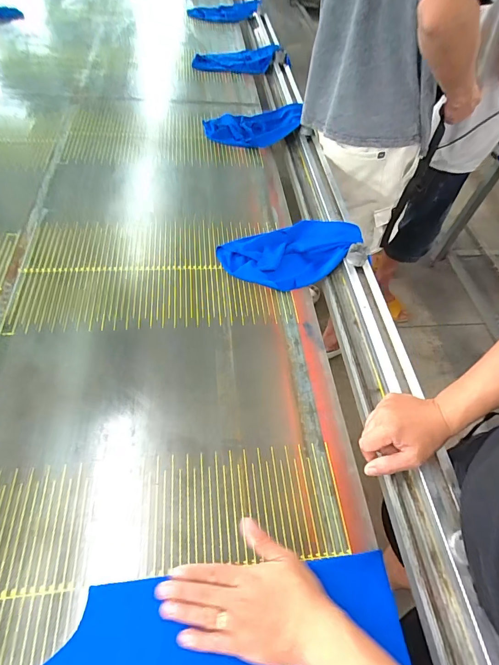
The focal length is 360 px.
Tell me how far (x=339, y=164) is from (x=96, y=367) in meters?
0.750

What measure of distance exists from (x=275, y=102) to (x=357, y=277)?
92.0cm

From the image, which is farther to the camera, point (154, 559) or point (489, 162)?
point (489, 162)

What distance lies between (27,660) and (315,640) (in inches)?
11.66

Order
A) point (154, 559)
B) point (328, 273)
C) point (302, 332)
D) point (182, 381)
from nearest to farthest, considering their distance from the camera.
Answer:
1. point (154, 559)
2. point (182, 381)
3. point (302, 332)
4. point (328, 273)

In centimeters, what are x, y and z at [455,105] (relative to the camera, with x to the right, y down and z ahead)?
(43.7, -48.1, 76.6)

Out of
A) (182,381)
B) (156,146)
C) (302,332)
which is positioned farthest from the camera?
(156,146)

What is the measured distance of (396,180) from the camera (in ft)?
3.058

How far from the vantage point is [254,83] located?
47.26 inches

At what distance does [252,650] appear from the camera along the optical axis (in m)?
0.366

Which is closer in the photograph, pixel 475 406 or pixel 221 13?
pixel 475 406

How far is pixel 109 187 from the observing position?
86.1cm

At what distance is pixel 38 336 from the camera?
603 millimetres

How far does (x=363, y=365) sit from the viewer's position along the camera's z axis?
1.984 feet

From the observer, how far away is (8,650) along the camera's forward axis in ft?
1.233

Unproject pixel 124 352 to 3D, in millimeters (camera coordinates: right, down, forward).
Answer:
(-201, 33, 584)

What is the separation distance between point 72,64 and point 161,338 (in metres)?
1.154

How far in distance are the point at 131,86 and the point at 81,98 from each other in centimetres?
18.3

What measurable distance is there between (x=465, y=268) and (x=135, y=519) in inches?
77.72

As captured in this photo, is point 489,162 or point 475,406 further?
point 489,162

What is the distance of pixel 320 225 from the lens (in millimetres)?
745

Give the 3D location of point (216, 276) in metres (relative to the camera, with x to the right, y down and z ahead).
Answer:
(-0.065, -0.109, 0.702)

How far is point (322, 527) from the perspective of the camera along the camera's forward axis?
46.8 centimetres
